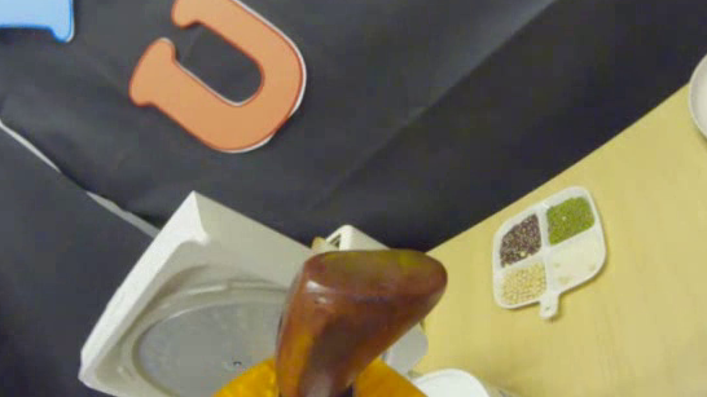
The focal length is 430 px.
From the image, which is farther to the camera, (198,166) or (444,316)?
(198,166)

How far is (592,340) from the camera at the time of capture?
0.379 metres

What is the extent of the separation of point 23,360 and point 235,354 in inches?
33.35

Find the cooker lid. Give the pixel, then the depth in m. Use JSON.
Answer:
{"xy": [201, 323], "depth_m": 0.243}

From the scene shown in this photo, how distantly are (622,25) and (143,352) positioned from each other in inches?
28.66

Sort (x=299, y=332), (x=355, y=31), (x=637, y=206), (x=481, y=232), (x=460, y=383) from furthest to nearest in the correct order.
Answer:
(x=481, y=232)
(x=355, y=31)
(x=637, y=206)
(x=460, y=383)
(x=299, y=332)

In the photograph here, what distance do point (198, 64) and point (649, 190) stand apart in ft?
2.386

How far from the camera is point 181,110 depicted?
0.690 meters

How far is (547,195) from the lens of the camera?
0.604 meters

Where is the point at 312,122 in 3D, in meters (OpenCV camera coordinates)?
(-0.067, -0.145, 0.687)

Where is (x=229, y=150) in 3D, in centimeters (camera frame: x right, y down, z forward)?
(-22.3, -9.8, 72.7)

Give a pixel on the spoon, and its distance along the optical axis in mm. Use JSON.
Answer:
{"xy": [351, 316], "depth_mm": 78}

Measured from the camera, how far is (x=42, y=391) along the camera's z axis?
26.14 inches

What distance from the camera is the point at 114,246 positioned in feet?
2.585

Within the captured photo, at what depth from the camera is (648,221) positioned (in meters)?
0.412

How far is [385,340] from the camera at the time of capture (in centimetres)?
8.4

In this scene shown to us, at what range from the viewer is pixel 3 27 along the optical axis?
1.913 feet

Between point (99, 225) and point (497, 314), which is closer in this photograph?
point (497, 314)

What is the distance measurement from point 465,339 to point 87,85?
0.827 m
